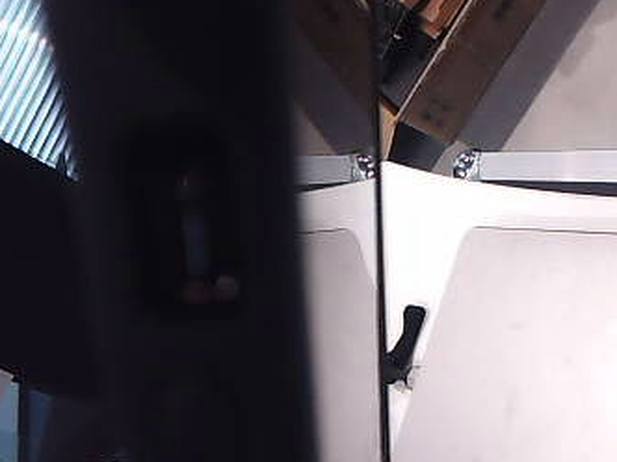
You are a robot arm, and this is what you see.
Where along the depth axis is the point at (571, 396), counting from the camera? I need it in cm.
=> about 34.1 centimeters
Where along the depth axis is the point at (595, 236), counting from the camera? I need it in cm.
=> about 35.9 centimeters
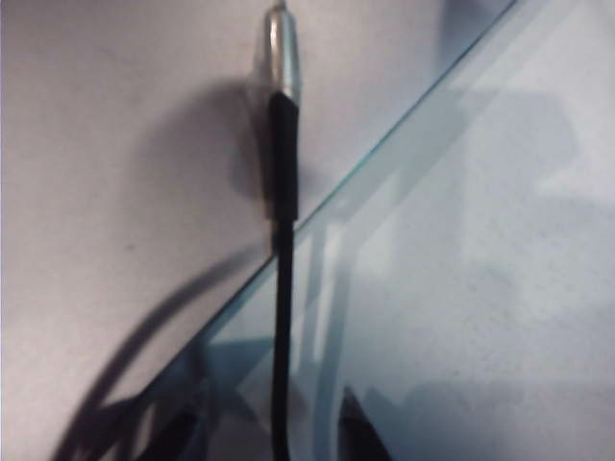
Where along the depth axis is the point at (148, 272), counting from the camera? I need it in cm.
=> about 9.3 centimeters
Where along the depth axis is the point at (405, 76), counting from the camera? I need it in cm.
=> about 10.9 centimeters
